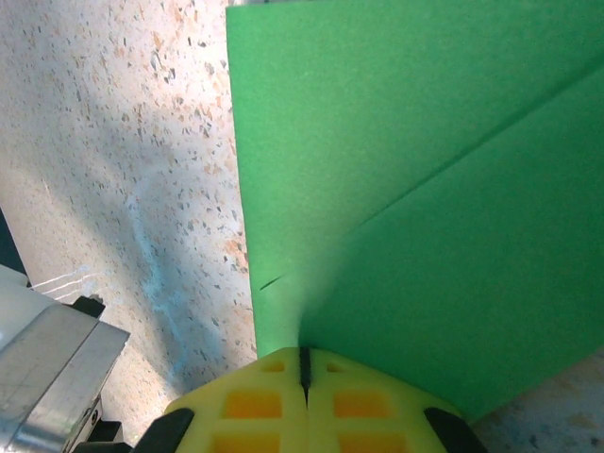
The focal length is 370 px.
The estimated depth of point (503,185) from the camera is 4.8 cm.
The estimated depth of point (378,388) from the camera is 7.0 cm.
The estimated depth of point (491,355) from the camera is 5.7 cm.
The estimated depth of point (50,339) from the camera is 9.1 cm.
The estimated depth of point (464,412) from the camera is 6.4 cm.
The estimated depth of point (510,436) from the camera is 6.1 cm.
